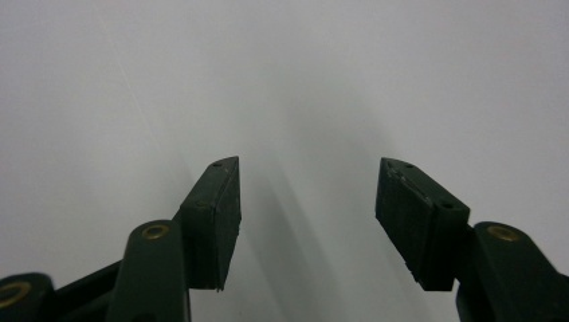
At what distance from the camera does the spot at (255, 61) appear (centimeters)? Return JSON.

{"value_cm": 15.1}

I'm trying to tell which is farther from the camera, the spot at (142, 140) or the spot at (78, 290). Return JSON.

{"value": "spot at (142, 140)"}

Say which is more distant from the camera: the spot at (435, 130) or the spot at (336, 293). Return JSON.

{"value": "spot at (435, 130)"}

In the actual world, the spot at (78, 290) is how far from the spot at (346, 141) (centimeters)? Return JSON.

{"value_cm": 12.3}

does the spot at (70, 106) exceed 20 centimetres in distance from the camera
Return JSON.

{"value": false}

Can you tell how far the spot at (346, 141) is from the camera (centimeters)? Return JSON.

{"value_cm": 15.1}

